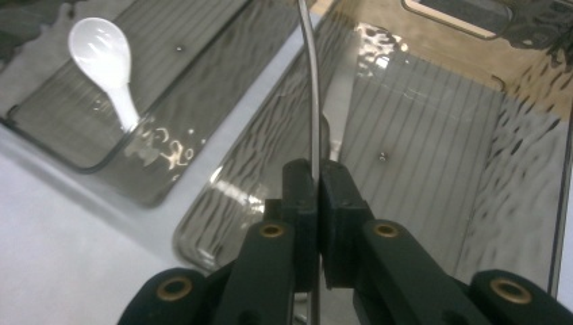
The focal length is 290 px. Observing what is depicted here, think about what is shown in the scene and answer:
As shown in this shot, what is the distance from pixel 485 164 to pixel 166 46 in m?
0.286

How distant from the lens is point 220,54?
7.21 inches

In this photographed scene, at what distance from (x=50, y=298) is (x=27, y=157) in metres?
0.106

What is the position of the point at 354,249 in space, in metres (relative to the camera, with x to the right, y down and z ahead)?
(0.017, 0.022, 0.074)

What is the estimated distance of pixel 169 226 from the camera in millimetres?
203

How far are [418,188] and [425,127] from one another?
54 mm

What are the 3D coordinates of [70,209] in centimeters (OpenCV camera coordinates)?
(-15.2, 3.3, 20.6)

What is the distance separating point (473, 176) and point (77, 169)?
0.845 ft

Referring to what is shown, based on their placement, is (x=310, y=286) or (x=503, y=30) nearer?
(x=310, y=286)

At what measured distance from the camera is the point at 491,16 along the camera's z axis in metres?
0.234

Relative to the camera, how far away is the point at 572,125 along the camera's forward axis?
0.160 m

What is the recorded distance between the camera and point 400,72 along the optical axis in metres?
0.262

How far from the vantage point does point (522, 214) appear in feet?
0.534

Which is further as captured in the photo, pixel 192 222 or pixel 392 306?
pixel 192 222

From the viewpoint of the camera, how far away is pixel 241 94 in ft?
0.783

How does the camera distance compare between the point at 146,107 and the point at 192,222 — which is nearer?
the point at 192,222

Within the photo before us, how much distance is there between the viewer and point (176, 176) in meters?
0.209

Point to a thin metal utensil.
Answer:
(312, 81)
